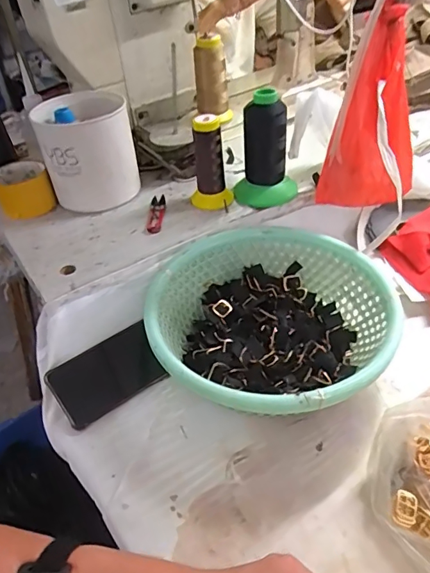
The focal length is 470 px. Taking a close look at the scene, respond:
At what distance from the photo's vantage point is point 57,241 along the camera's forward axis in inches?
24.65

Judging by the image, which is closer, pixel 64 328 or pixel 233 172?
pixel 64 328

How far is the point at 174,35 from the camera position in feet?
2.449

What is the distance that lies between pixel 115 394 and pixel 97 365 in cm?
3.9

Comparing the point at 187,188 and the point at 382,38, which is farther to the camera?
the point at 187,188

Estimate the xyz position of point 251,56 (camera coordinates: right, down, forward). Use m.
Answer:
(0.094, -0.595, 1.253)

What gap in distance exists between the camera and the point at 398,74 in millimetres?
529

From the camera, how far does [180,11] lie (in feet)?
2.341

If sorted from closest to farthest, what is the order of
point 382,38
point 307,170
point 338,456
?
point 338,456 < point 382,38 < point 307,170

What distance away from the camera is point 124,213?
2.200ft

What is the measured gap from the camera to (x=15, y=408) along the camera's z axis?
1.455 m

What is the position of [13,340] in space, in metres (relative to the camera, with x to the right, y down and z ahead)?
(-0.670, 0.182, 1.531)

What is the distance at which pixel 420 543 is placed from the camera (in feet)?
1.230

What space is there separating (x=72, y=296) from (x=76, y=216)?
0.174 m

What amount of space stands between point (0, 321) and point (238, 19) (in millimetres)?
1148

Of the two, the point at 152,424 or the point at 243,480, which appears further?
the point at 152,424

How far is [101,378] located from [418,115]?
2.266 ft

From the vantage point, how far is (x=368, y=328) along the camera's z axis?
529 mm

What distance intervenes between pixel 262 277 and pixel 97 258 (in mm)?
208

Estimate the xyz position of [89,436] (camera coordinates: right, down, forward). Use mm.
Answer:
(-136, 163, 494)

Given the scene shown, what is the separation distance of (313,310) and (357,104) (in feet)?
0.782

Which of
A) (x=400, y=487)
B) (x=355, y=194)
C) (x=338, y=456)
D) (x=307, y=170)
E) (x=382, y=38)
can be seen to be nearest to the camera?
(x=400, y=487)

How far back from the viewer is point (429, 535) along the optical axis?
379 mm
